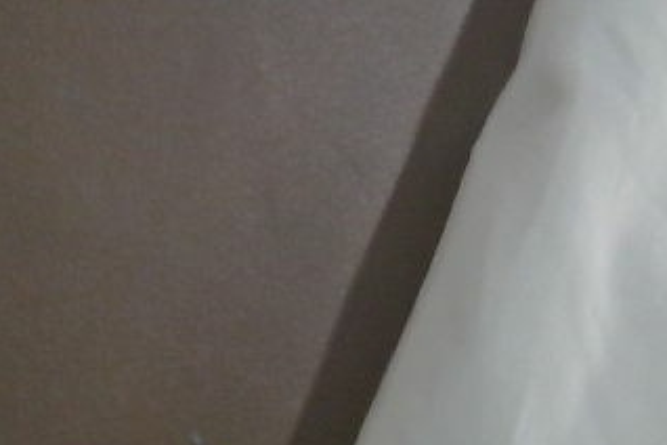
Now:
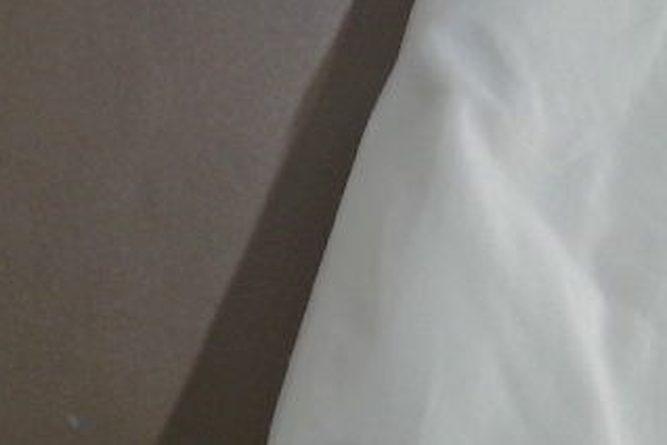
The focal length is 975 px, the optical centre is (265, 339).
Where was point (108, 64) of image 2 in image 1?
[229, 67]
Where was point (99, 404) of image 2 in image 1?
[222, 421]
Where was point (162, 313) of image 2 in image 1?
[284, 327]
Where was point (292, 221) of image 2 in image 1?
[414, 230]
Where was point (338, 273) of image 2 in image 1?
[462, 284]
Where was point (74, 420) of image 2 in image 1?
[197, 439]
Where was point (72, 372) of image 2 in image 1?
[195, 388]
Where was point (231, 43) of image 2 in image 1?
[352, 44]
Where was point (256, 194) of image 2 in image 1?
[378, 201]
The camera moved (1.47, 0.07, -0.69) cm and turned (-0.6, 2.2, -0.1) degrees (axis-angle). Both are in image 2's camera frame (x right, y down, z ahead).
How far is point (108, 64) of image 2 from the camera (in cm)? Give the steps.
In image 1: (229, 67)
Lens distortion: small
Corrected for the turn = (229, 67) rotated by (0.6, -2.2, 0.1) degrees = (192, 55)
Parallax in x = 192 - 108 = 84 px
Pixels from centre = 192 - 265 = -73 px
Depth = (focal length × move right - pixels from centre × move ahead) / parallax = (975 × 1.47 - (-73) × (-0.69)) / 84 = (1433.25 - 50.37) / 84 = 1382.88 / 84 = 16.5 cm
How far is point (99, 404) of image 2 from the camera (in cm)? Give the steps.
In image 1: (222, 421)
Lens distortion: small
Corrected for the turn = (222, 421) rotated by (0.6, -2.2, 0.1) degrees = (184, 411)
Parallax in x = 184 - 99 = 85 px
Pixels from centre = 184 - 265 = -81 px
Depth = (focal length × move right - pixels from centre × move ahead) / parallax = (975 × 1.47 - (-81) × (-0.69)) / 85 = (1433.25 - 55.89) / 85 = 1377.36 / 85 = 16.2 cm
